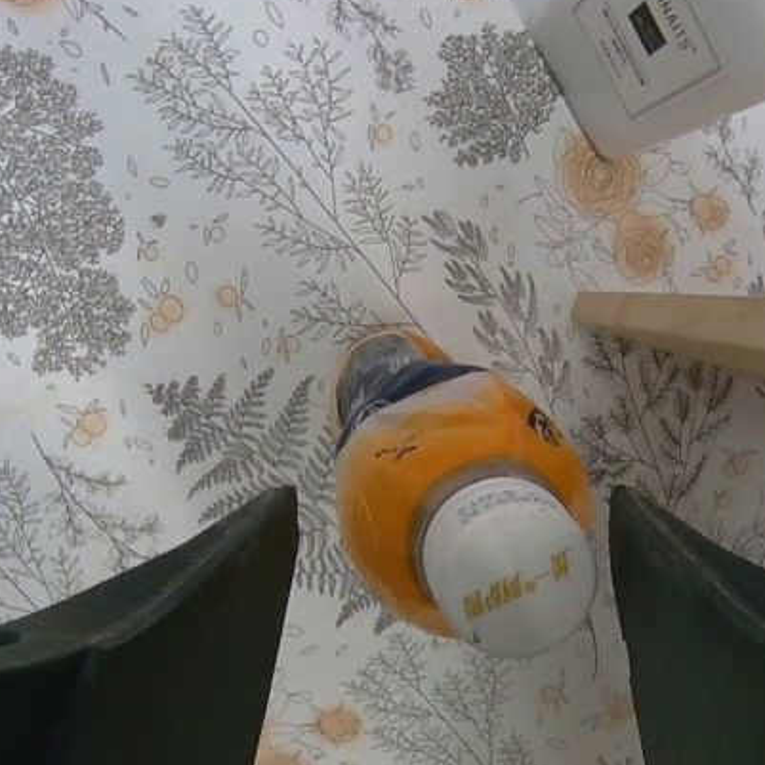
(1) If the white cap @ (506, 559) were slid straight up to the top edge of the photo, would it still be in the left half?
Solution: no
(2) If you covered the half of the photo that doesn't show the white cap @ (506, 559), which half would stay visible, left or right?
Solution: right
